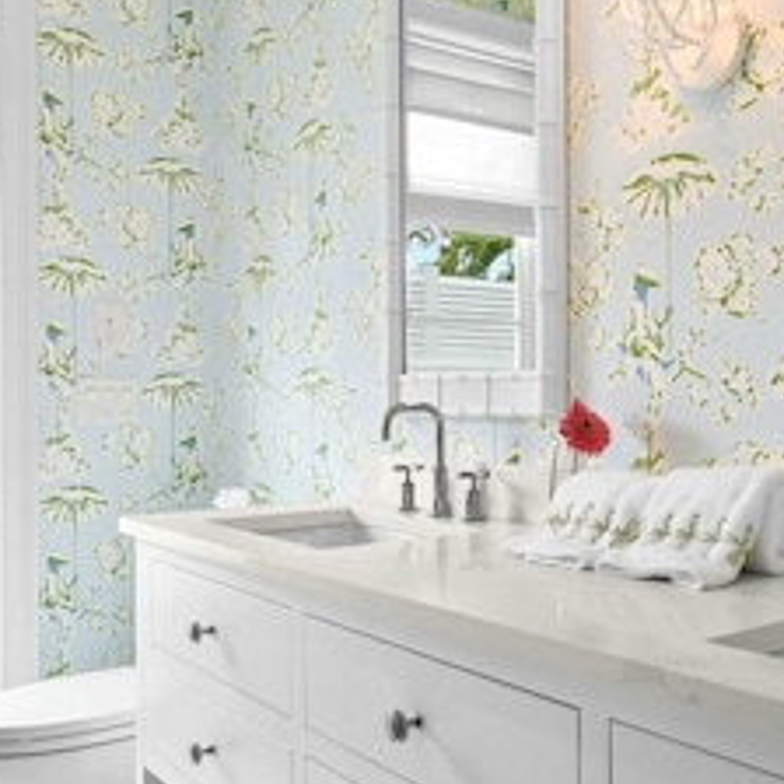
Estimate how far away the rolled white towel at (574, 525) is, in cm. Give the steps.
Edge pixels: (508, 547), (655, 476)
True size: about 23.2 cm
Apparent size = sqrt((655 - 508)^2 + (547 - 476)^2) = 163 px
Focal length: about 1040 px
Depth = focal length * true size / apparent size = 1040 * 23.2 / 163 = 148.0 cm
